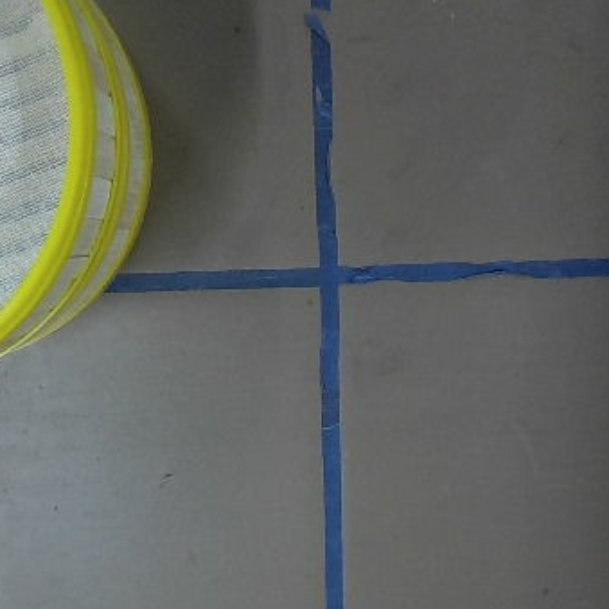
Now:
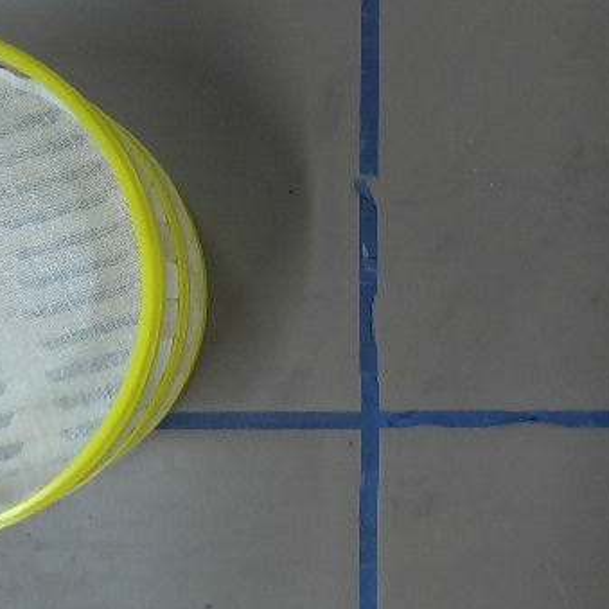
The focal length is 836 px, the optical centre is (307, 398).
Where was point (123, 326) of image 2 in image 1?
[54, 164]
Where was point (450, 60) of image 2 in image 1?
out of view
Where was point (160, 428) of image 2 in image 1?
[110, 291]
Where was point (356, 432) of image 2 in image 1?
[315, 289]
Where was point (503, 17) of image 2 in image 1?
out of view
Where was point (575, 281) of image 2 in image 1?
[541, 120]
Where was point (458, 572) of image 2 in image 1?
[423, 432]
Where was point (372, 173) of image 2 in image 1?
[324, 6]
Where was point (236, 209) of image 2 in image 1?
[178, 49]
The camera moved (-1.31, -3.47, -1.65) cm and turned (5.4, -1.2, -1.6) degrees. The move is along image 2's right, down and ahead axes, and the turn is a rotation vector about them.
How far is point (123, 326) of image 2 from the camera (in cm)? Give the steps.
Same point in image 1: (54, 164)
Lens distortion: small
Without the rotation = (54, 164) rotated by (-5.4, 1.2, 1.6) degrees = (84, 242)
Disparity in y = 242 - 326 = -84 px
Pixels from centre = 242 - 398 = -156 px
Depth = (focal length · move down - pixels from centre · move ahead) / disparity = (836 · (-3.47) - (-156) · (-1.65)) / (-84) = (-2900.92 - 257.4) / (-84) = -3158.32 / (-84) = 37.6 cm
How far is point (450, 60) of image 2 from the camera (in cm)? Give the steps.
Same point in image 1: out of view, so can't triangulate
Estimated depth ≈ 44.8 cm
